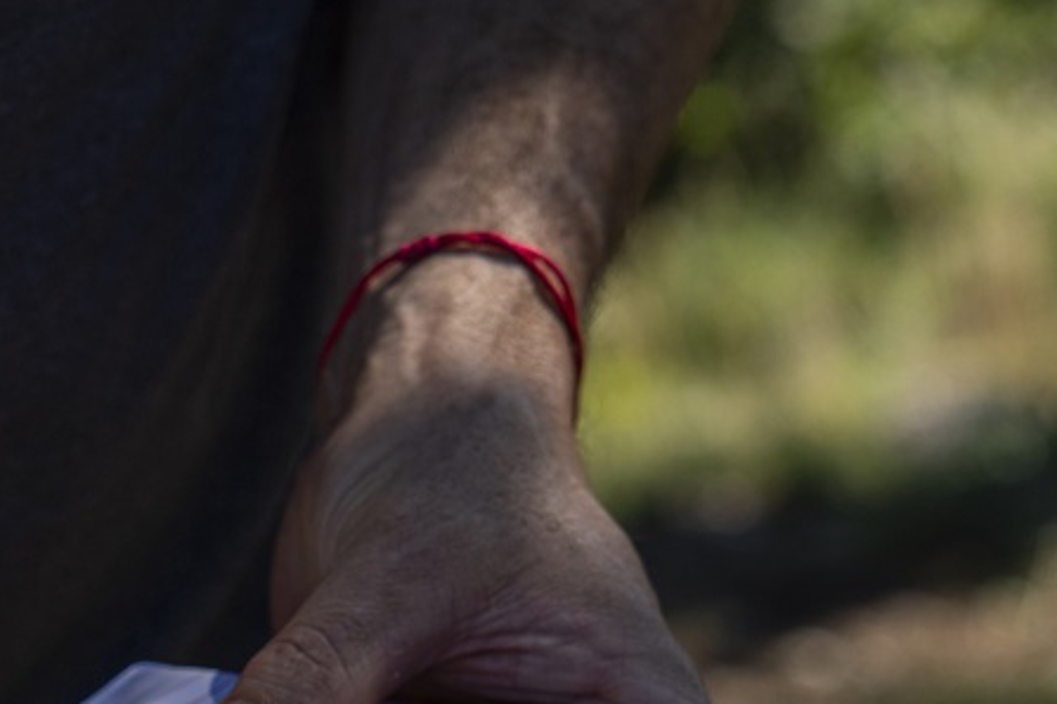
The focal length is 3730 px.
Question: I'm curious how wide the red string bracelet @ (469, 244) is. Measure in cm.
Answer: About 5.6 centimeters

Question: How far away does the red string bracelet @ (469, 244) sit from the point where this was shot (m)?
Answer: About 0.984 meters

